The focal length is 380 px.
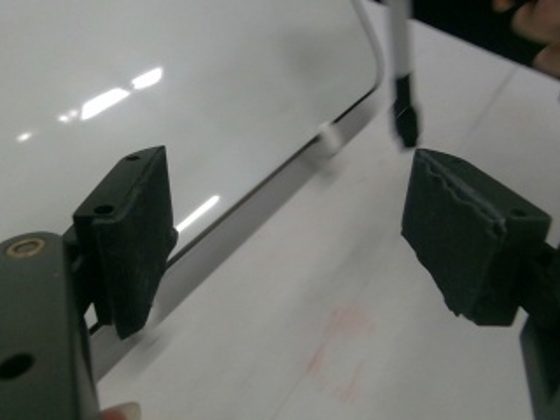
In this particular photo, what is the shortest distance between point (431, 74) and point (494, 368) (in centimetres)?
30.3

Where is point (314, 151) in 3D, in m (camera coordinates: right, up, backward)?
(0.025, 0.043, -0.278)

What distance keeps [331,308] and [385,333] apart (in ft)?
0.108

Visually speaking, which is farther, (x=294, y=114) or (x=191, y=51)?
(x=294, y=114)

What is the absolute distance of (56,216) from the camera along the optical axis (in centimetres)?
15.6

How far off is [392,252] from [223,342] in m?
0.126

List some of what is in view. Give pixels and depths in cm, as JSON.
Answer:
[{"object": "whiteboard", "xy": [70, 86], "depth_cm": 16.5}]

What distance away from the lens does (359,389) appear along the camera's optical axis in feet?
0.641

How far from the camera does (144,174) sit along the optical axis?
0.092 m

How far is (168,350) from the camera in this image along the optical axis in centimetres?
18.9

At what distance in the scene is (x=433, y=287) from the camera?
0.796ft

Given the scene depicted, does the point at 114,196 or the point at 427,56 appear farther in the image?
the point at 427,56

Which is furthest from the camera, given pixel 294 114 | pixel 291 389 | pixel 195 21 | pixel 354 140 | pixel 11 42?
pixel 354 140

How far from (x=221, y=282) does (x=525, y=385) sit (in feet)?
0.586

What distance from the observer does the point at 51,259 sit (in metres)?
0.068

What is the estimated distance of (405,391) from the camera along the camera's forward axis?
200mm

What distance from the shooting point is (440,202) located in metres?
0.094

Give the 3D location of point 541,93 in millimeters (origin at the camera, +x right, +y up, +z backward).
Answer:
(288, 128, -426)
